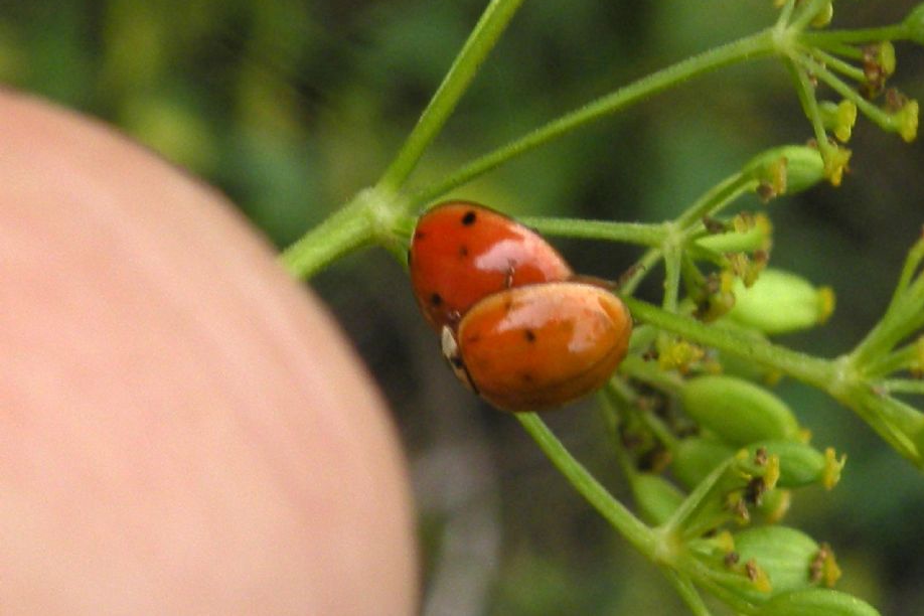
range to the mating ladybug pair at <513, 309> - 7 cm
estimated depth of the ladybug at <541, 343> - 7 cm
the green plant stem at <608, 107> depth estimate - 7 cm
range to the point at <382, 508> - 6 cm
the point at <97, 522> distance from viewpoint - 5 cm
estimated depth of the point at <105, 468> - 5 cm
